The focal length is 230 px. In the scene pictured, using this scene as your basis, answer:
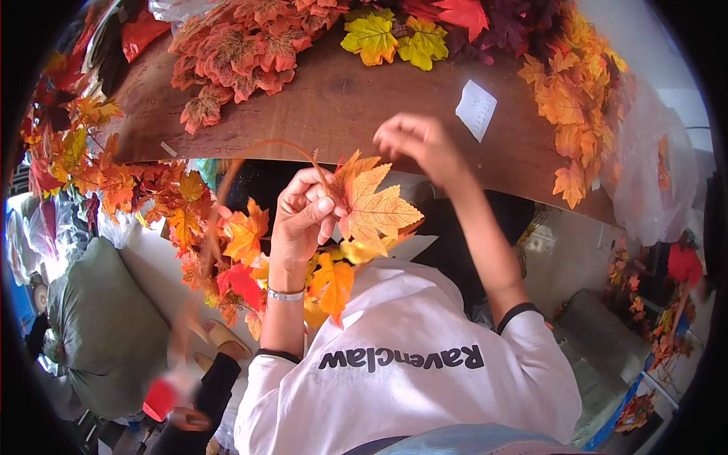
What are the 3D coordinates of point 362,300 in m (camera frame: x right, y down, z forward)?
(-0.005, 0.117, 0.370)

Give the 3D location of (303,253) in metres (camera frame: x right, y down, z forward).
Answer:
(-0.075, 0.030, 0.274)

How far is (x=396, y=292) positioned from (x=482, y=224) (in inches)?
7.10

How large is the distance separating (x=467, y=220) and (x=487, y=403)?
0.777ft

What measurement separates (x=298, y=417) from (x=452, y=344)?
18.3 cm

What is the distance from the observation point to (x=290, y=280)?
0.288 metres

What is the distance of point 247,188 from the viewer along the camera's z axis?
316mm

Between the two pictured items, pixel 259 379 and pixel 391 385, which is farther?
pixel 259 379

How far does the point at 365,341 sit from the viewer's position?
24.2 cm

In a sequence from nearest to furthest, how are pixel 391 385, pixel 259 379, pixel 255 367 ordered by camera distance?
1. pixel 391 385
2. pixel 259 379
3. pixel 255 367

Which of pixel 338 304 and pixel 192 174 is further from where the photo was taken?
pixel 192 174

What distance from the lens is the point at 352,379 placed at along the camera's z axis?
0.204m

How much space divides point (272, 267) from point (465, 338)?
252mm

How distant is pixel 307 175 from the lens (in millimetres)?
232

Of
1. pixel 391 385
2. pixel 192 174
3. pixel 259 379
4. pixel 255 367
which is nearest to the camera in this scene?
pixel 391 385

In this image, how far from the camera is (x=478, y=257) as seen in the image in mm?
334

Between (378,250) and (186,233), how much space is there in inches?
19.01

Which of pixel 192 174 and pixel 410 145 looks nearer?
pixel 410 145

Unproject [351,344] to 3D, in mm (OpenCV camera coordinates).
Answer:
(-17, 130, 241)

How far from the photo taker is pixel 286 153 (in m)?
0.321

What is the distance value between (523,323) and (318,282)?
0.272 meters

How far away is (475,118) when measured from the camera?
1.093 feet

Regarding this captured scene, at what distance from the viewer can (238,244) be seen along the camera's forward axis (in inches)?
11.38
